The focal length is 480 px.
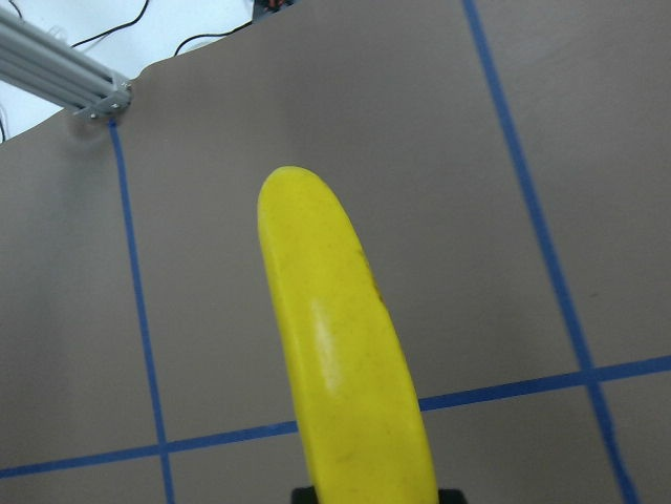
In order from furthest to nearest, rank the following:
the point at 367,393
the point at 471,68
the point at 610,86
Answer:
the point at 471,68
the point at 610,86
the point at 367,393

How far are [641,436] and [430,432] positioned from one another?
0.489ft

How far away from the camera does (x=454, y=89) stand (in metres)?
0.418

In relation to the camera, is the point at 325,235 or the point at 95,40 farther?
the point at 95,40

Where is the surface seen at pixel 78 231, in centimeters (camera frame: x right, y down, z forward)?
(-29.4, -2.2, 55.2)

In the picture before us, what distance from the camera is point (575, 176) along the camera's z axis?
37.6 centimetres

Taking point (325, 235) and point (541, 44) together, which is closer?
point (325, 235)

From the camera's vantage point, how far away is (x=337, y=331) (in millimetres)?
122

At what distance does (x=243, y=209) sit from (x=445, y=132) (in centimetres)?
20.4

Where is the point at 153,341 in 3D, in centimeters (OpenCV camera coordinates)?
(-18.7, 9.4, 49.8)

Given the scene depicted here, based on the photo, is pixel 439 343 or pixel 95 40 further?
pixel 95 40

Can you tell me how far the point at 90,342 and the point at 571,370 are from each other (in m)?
0.474

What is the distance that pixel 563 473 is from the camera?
1.163ft

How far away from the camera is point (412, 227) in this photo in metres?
0.417

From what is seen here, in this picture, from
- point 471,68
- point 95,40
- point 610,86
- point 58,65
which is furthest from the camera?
point 95,40

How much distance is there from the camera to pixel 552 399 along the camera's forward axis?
363 millimetres

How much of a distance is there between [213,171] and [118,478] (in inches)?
12.89

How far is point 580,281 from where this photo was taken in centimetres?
36.6

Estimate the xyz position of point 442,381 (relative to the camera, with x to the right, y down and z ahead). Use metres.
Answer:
(0.087, 0.106, 0.392)

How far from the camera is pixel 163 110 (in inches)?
20.74

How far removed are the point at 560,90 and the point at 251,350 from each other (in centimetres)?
34.9

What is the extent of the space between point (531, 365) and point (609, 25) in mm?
274

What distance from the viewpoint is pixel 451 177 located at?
40.9cm
